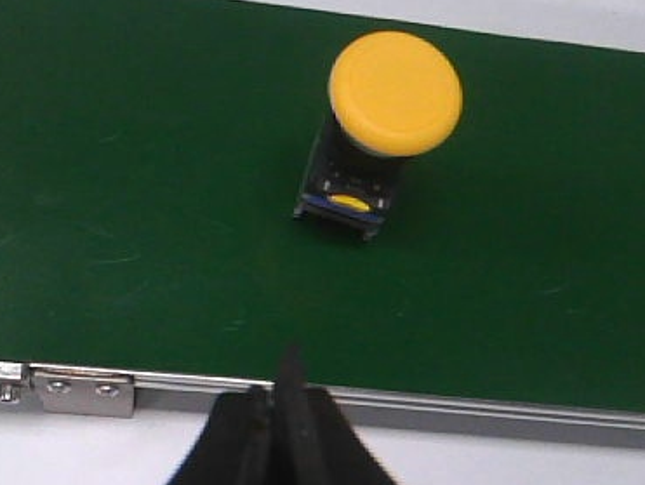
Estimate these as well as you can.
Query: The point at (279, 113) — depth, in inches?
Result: approximately 12.5 in
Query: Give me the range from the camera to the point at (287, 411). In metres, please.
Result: approximately 0.108 m
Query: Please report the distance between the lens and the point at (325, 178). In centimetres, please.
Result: approximately 27.9 cm
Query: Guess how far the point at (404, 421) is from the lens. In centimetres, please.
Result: approximately 34.8 cm
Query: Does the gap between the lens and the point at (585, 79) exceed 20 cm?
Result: yes
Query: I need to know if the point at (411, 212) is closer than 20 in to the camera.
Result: yes
